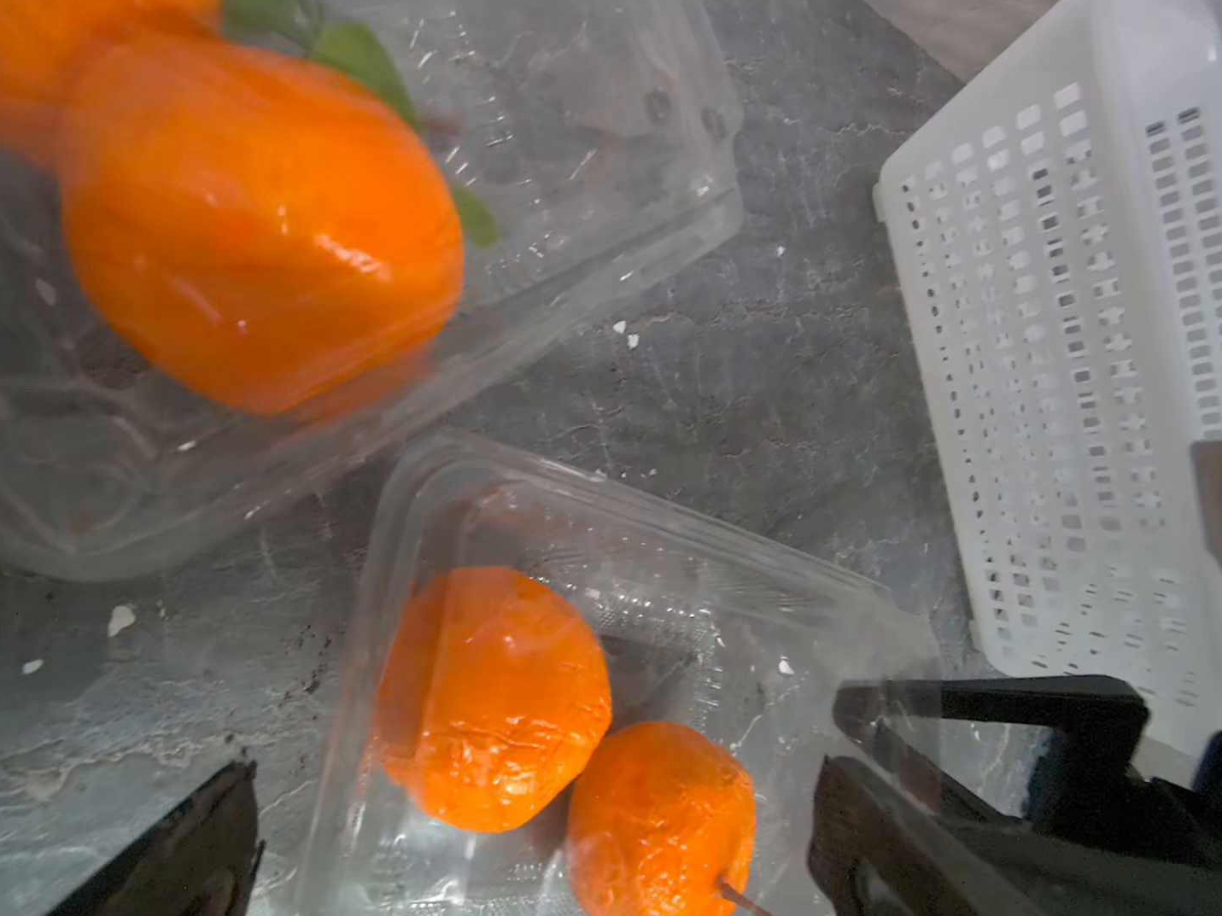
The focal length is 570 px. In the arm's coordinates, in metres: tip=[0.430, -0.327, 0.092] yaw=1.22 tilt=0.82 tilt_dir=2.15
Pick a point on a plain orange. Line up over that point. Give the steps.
Plain orange: pixel (493, 700)
Where the gripper would land: (453, 751)
Gap right in the picture ≈ 0.009 m
Gap up in the picture ≈ 0.008 m
Picture right, in the arm's axes = (cos(yaw), sin(yaw)) = (cos(1.22), sin(1.22)) = (0.344, 0.939)
Picture up, in the arm's axes = (-sin(yaw), cos(yaw)) = (-0.939, 0.344)
Move = gap right × picture right + gap up × picture up = 0.009 × (0.344, 0.939) + 0.008 × (-0.939, 0.344) = (-0.004, 0.011) m
Goal = tip + move = (0.430, -0.327) + (-0.004, 0.011) = (0.426, -0.316) m
Length of the move = √((-0.004)² + 0.011²) = 0.012 m
Already lined up (within 0.02 m)? 0.012 < 0.02, so yes
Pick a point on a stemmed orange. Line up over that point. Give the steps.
Stemmed orange: pixel (661, 837)
Where the gripper would land: (453, 751)
Gap right in the picture ≈ 0.057 m
Gap up in the picture ≈ -0.028 m
Picture right, in the arm's axes = (cos(yaw), sin(yaw)) = (cos(1.22), sin(1.22)) = (0.344, 0.939)
Picture up, in the arm's axes = (-sin(yaw), cos(yaw)) = (-0.939, 0.344)
Move = gap right × picture right + gap up × picture up = 0.057 × (0.344, 0.939) + (-0.028) × (-0.939, 0.344) = (0.046, 0.044) m
Goal = tip + move = (0.430, -0.327) + (0.046, 0.044) = (0.476, -0.283) m
Length of the move = √(0.046² + 0.044²) = 0.064 m
Already lined up (within 0.02 m)? 0.064 ≥ 0.02, so no
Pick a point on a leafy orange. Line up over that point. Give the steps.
Leafy orange: pixel (257, 220)
Where the gripper would land: (453, 751)
Gap right in the picture ≈ -0.049 m
Gap up in the picture ≈ 0.083 m
Picture right, in the arm's axes = (cos(yaw), sin(yaw)) = (cos(1.22), sin(1.22)) = (0.344, 0.939)
Picture up, in the arm's axes = (-sin(yaw), cos(yaw)) = (-0.939, 0.344)
Move = gap right × picture right + gap up × picture up = -0.049 × (0.344, 0.939) + 0.083 × (-0.939, 0.344) = (-0.095, -0.017) m
Goal = tip + move = (0.430, -0.327) + (-0.095, -0.017) = (0.335, -0.344) m
Length of the move = √((-0.095)² + (-0.017)²) = 0.097 m
Already lined up (within 0.02 m)? 0.097 ≥ 0.02, so no
